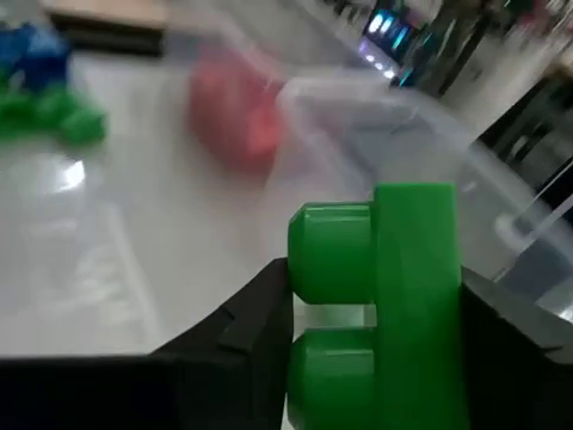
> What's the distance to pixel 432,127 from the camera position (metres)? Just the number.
0.382
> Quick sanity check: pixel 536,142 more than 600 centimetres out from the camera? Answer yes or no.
no
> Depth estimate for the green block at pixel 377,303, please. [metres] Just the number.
0.085
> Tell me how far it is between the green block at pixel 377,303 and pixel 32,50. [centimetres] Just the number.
45.6
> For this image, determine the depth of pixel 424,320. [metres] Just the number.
0.082
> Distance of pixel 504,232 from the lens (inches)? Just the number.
13.1
